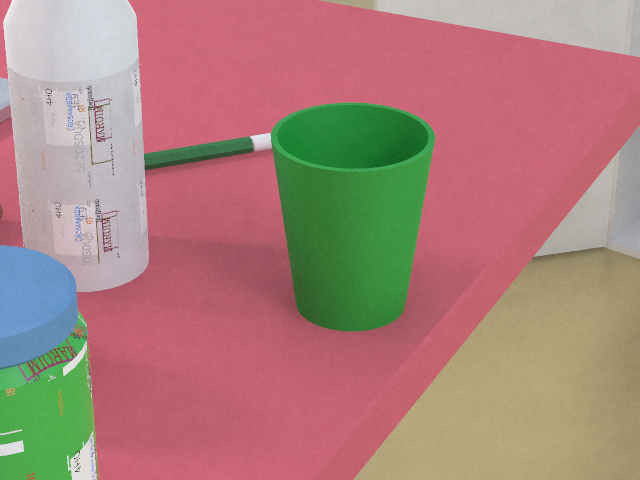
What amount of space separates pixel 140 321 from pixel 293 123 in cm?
12.1

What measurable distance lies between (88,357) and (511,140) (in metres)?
0.47

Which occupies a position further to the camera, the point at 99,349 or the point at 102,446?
the point at 99,349

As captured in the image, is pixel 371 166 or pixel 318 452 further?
pixel 371 166

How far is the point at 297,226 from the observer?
0.78m

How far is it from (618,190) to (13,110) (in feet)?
4.73

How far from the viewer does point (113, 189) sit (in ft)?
2.68

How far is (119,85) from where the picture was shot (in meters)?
0.80

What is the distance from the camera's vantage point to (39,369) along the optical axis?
0.56 metres

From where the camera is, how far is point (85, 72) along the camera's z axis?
78.2 cm

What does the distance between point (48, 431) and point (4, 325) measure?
0.04 m

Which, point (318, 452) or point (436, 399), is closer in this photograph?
point (318, 452)

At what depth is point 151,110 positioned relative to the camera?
103.2cm

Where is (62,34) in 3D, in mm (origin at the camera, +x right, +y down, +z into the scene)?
(-118, -94, 774)

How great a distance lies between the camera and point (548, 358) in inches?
76.86

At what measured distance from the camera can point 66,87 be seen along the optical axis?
0.78 m

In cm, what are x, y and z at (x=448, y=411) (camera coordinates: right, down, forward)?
(14.2, 18.9, 185.6)

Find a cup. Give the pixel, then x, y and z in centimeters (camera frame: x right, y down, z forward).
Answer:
(351, 209), at (1.4, -1.4, 76.3)
